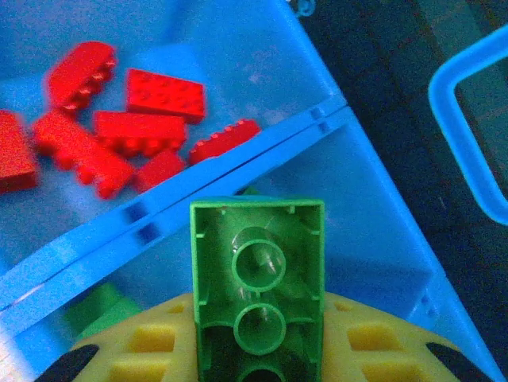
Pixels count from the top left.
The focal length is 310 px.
[request] I'd like the real length of the red lego at column 136, row 131, please. Measure in centimeters. Just the number.
[reply] 6.4
[request] What does the red lego at column 136, row 131 measure across, in centimeters? Just the number.
[reply] 3.1
[request] Please tell me the depth of the red lego at column 136, row 131 as seen from the camera. Measure in centimeters. Just the number.
[reply] 22.2
